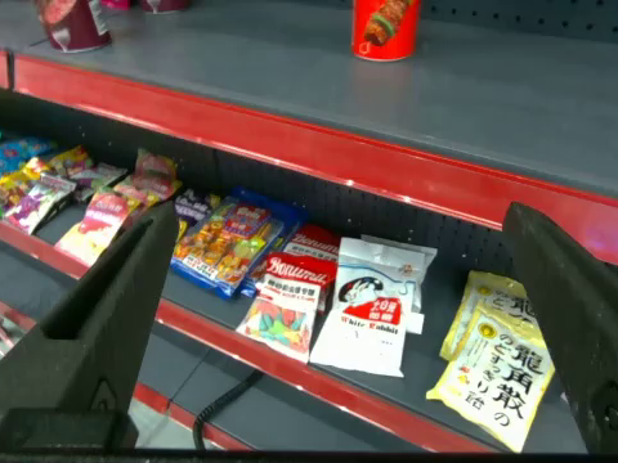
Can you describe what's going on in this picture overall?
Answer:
A gripper is reaching toward store-style shelves with dark surfaces and red front edges. The middle shelf holds a row of colorful candy and snack bags, and the bottoms of a few cans or tubs can be seen on the shelf above. The two dark fingers of the gripper frame the view on the left and right.
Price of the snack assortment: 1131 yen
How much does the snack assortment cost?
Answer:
The snack assortment costs 1131 yen.
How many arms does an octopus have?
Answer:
Eight arms
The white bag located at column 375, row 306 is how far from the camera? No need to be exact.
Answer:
About 64 cm.
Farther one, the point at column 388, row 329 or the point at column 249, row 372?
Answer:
The point at column 249, row 372.
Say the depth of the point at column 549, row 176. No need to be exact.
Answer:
About 27 cm.
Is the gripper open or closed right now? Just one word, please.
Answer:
Open
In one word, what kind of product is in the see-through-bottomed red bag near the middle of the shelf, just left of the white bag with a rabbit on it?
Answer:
Candy
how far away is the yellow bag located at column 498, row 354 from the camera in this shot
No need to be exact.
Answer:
About 61 cm.
